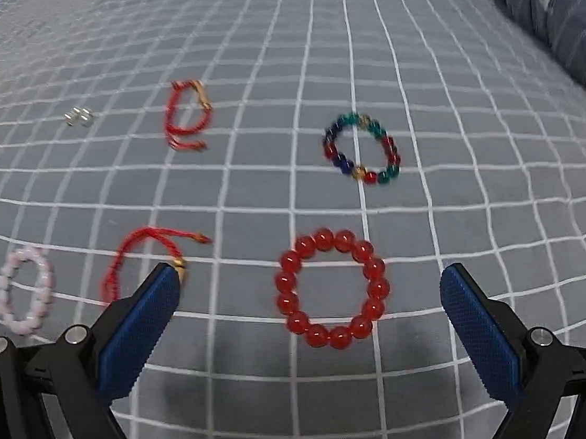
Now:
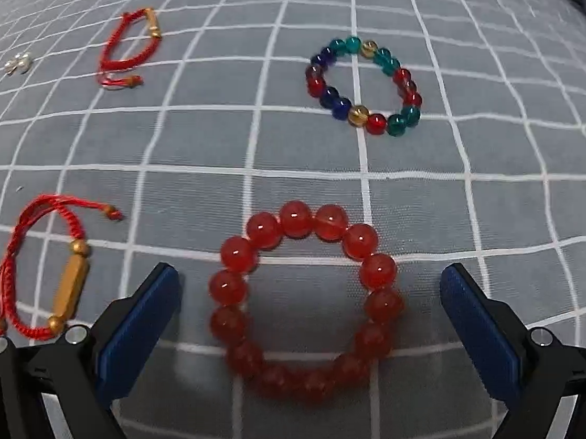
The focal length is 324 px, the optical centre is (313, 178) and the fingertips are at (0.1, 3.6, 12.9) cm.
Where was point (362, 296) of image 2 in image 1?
[365, 283]
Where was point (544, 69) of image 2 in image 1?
[498, 123]
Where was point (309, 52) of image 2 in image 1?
[323, 125]
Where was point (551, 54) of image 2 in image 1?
[505, 107]
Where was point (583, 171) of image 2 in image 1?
[520, 198]
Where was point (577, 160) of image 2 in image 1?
[516, 191]
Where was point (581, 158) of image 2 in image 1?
[519, 190]
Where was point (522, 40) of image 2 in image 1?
[483, 98]
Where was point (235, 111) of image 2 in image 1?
[278, 170]
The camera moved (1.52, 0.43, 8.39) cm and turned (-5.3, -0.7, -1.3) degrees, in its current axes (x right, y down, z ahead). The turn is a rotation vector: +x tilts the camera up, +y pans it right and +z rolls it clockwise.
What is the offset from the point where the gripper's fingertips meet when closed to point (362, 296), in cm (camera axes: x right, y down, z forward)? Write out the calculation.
Match in image 1: (365, 283)
Lens distortion: small
With the camera's turn undone = (365, 283) rotated by (5.3, 0.7, 1.3) degrees = (366, 252)
Shift in y = 252 - 296 = -44 px
Pixels from centre = 252 - 178 = 74 px
Depth = (focal length · move down - pixels from centre · move ahead) / shift = (324 · 0.43 - 74 · 8.39) / (-44) = (139.32 - 620.86) / (-44) = -481.54 / (-44) = 10.9 cm
Right of the camera ≈ 1.8 cm
Down from the camera ≈ 4.3 cm
Offset = (right, down, depth) - fingertips = (1.8, 4.3, 10.9) - (0.1, 3.6, 12.9) = (1.7, 0.7, -2.0) cm
Between the fingers? yes
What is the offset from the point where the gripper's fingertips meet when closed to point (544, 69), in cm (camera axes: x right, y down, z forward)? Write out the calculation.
Match in image 1: (498, 123)
Lens distortion: too large to triangulate
Depth ≈ 18.1 cm
Right of the camera ≈ 16.8 cm
Down from the camera ≈ -7.9 cm
Offset = (right, down, depth) - fingertips = (16.8, -7.9, 18.1) - (0.1, 3.6, 12.9) = (16.7, -11.5, 5.2) cm
Between the fingers? no
